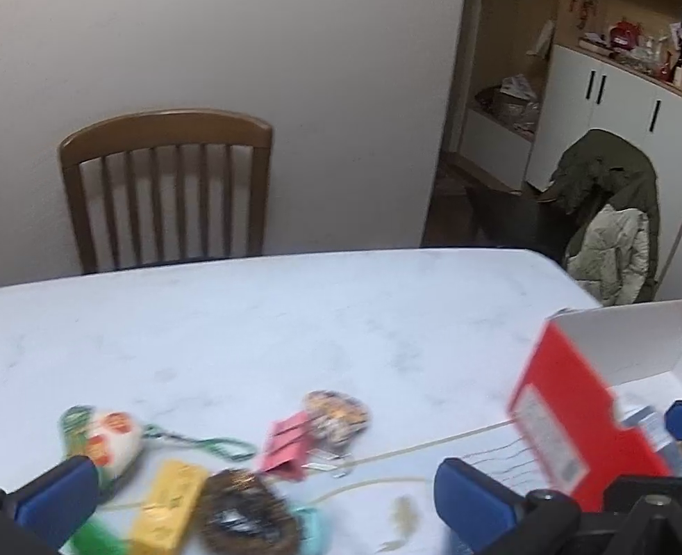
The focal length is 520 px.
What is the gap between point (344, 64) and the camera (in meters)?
1.20

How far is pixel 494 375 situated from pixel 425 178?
41.73 inches

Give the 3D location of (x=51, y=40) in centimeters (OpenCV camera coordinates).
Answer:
(-58.0, -52.1, 88.3)

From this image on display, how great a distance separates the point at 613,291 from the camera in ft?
4.59

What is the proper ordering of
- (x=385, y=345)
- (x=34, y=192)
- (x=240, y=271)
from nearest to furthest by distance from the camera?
(x=385, y=345), (x=240, y=271), (x=34, y=192)

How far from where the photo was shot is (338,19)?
1126 millimetres

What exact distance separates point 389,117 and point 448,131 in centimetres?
202.1

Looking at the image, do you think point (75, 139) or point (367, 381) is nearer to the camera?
point (367, 381)

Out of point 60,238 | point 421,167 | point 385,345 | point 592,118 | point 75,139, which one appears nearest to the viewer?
point 385,345

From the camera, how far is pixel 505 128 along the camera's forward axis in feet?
9.17

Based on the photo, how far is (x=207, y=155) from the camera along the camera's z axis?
1085 mm

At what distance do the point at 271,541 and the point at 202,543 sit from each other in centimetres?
5.4

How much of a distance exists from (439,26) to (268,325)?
1064 mm

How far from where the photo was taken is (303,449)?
1.223ft

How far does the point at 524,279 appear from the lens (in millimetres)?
663

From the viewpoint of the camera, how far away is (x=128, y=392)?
412 millimetres

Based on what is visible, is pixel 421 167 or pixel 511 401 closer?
pixel 511 401

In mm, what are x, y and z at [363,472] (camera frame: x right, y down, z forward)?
(20, 149, 380)

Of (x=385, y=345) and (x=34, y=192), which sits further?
(x=34, y=192)

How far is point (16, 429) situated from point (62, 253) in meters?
0.91

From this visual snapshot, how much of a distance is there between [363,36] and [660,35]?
185.5cm

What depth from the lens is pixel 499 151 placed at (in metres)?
2.87

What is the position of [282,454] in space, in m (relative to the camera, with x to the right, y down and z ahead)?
(-0.042, 0.129, 0.361)
